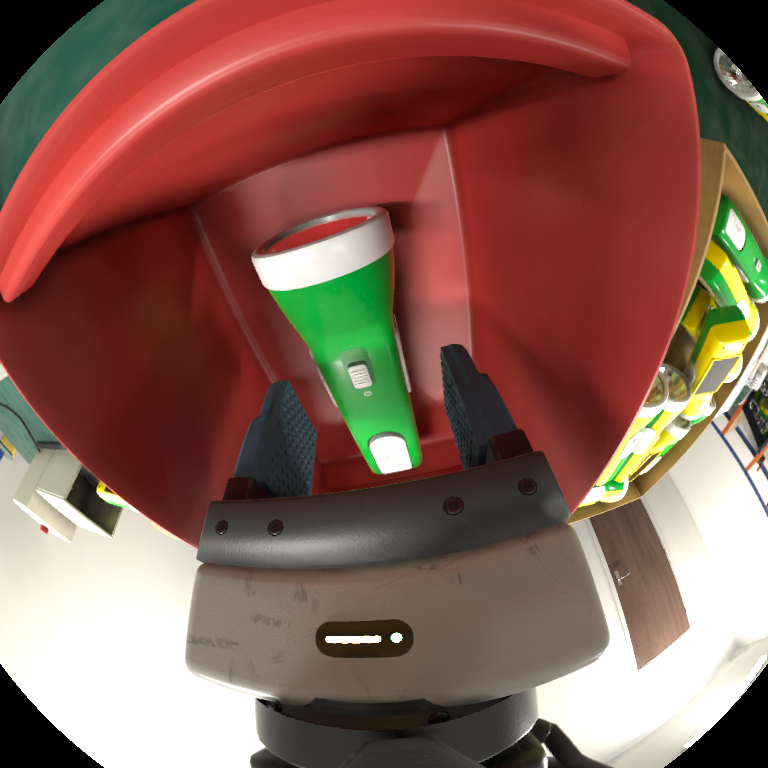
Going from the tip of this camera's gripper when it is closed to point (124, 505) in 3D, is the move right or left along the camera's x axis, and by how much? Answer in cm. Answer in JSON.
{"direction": "left", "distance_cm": 31.1}

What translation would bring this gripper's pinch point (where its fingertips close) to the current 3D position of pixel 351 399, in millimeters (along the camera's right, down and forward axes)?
(-11, 3, 17)

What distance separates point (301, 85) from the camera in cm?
3.3

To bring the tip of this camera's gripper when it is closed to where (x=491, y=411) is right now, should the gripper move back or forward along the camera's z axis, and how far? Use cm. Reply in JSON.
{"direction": "back", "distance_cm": 4.7}

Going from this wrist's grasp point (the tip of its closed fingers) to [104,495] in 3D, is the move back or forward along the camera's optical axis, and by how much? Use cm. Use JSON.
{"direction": "forward", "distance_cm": 8.7}

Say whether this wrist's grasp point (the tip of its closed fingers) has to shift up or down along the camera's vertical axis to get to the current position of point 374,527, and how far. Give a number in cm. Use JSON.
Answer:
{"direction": "down", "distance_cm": 2.7}

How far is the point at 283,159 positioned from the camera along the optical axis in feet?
0.33

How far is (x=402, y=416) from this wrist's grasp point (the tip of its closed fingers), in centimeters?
3.7

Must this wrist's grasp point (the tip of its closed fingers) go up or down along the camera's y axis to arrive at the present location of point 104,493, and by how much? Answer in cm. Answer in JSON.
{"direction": "down", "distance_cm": 13.3}

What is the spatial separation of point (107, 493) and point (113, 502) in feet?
0.07

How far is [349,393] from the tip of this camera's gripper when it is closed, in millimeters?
18

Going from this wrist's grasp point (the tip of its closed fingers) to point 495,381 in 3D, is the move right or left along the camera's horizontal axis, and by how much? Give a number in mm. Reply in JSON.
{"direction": "right", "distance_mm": 68}

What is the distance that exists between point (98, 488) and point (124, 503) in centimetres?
6.1

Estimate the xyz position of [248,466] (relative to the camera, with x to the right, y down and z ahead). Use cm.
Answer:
(-4.5, 2.8, 8.6)

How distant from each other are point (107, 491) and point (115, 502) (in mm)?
18

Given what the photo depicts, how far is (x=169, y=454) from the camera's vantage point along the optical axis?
8.6 centimetres

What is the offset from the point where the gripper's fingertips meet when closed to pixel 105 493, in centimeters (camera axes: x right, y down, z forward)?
(-34.3, 13.2, 8.6)

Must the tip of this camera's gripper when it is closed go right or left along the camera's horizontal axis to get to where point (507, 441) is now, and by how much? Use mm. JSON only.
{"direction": "right", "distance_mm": 40}

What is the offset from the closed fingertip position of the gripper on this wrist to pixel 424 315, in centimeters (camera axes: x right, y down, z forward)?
(2.9, -4.5, 3.2)

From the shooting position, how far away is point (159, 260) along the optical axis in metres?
0.09
